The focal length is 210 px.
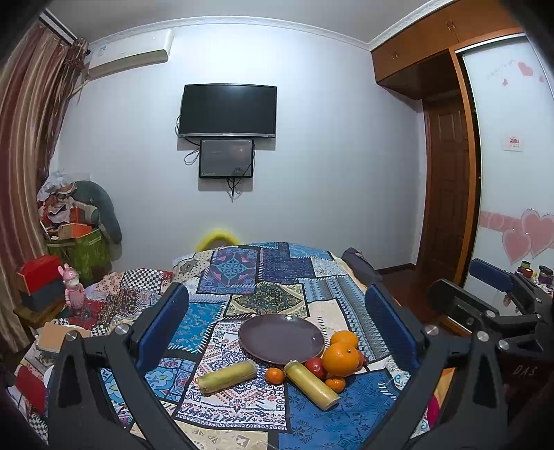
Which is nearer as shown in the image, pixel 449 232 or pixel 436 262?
pixel 449 232

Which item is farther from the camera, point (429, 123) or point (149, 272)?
point (429, 123)

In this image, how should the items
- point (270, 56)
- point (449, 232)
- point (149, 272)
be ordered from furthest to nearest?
1. point (449, 232)
2. point (270, 56)
3. point (149, 272)

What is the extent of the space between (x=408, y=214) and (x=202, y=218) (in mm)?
2064

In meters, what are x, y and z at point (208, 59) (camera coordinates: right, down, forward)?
(-0.563, -1.352, 1.300)

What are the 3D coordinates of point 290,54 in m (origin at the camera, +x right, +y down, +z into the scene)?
(0.117, -1.484, 1.429)

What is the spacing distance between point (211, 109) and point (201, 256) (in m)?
1.094

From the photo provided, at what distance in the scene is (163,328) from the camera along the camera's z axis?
82 millimetres

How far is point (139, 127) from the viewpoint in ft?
4.244

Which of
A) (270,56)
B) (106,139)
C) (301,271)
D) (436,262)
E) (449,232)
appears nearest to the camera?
(301,271)

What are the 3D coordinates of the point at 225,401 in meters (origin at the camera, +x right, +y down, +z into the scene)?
(-0.081, 0.279, 0.240)

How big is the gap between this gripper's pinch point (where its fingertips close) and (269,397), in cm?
27.7

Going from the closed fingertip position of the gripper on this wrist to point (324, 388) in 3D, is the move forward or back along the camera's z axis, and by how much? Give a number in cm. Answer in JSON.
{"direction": "forward", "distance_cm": 13.1}

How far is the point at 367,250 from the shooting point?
6.441 feet

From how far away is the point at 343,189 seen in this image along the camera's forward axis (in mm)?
1769

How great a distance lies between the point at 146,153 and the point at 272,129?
3.263ft

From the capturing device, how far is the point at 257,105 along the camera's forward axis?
1418 mm

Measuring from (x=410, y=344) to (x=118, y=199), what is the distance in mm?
1854

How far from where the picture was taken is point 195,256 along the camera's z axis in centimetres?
88.9

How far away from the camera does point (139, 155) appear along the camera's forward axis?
1337 mm

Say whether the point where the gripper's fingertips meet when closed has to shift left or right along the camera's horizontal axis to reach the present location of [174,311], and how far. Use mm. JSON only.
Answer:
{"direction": "left", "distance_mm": 53}

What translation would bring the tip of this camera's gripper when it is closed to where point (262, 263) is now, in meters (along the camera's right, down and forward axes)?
(-0.057, 0.116, 0.667)

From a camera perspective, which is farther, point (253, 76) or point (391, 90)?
point (391, 90)

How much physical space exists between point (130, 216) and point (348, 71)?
2.315 meters

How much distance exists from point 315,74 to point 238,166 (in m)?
1.095

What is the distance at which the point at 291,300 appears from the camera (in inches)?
24.27

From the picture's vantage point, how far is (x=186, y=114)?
4.291 ft
